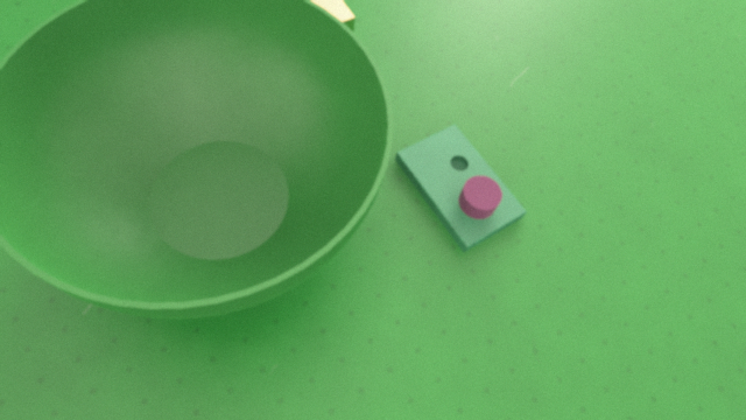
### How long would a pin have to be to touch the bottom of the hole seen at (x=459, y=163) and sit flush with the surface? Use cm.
0.5

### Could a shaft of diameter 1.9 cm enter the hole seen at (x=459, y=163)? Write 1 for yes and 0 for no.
0

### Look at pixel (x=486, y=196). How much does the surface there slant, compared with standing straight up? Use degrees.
90

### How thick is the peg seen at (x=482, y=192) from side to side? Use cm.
2.2

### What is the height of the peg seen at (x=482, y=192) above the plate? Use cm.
1.2

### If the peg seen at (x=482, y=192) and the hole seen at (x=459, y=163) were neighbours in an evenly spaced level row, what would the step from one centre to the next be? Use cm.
2.7

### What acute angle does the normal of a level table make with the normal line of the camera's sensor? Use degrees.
28

